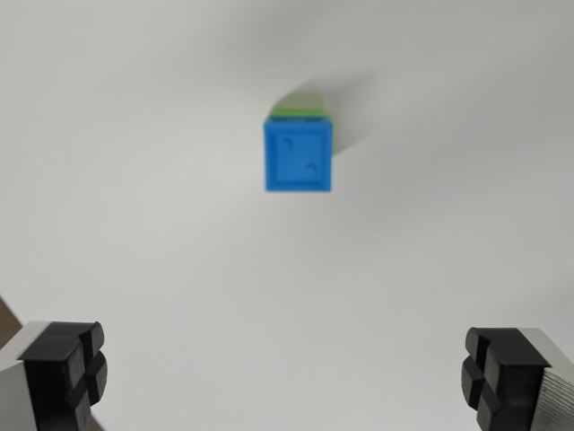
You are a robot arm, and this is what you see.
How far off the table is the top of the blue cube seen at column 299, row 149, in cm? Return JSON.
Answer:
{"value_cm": 10.6}
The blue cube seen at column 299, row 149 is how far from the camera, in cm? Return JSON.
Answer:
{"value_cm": 35.8}
